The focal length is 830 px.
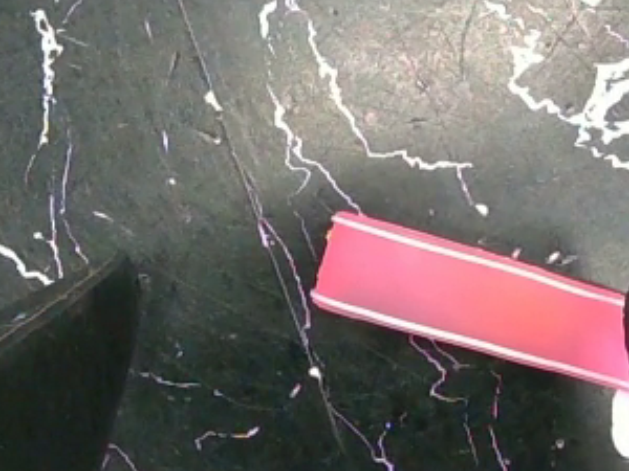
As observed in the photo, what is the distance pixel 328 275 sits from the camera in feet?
0.51

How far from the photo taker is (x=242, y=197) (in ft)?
0.56

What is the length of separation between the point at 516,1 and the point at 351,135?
0.04 meters

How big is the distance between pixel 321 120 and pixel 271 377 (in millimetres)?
53

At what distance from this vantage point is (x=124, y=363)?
5.84 inches

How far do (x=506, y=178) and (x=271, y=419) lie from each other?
6.9 cm

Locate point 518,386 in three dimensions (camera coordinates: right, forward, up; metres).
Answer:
(0.042, 0.169, -0.031)

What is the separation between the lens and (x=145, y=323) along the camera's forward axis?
6.78 inches

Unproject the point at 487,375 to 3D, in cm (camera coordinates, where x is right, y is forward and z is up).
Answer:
(3.6, 16.9, -2.9)

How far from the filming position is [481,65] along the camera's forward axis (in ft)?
0.54

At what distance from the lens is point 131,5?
0.550ft

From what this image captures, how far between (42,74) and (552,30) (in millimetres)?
104

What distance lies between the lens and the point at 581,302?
0.16m

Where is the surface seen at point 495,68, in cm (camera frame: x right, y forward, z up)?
(3.7, 16.4, 3.4)

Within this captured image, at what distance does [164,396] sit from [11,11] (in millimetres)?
84

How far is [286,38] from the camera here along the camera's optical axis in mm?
166

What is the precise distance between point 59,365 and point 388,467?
0.08 metres

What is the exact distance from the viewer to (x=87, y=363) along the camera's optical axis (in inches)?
5.13
